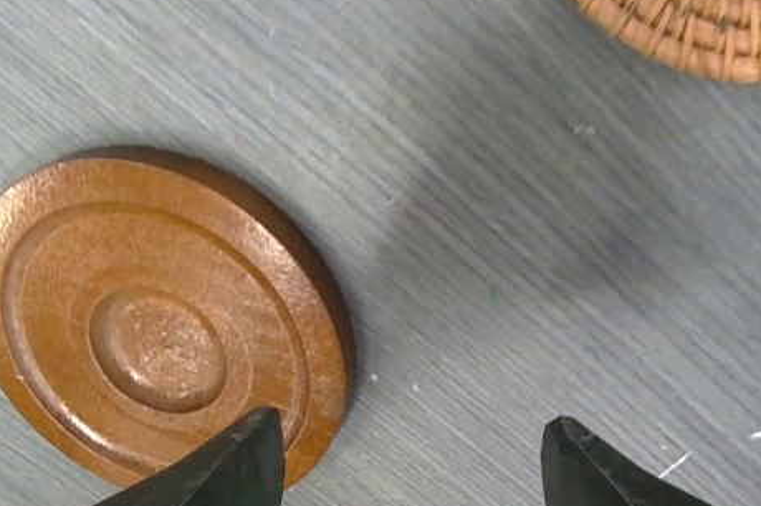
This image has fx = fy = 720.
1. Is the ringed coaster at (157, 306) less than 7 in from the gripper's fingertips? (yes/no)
yes
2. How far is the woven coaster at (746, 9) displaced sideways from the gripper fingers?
right 6.4 cm
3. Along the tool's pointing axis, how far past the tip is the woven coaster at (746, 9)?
around 5.1 cm
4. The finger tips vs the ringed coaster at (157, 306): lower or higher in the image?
lower
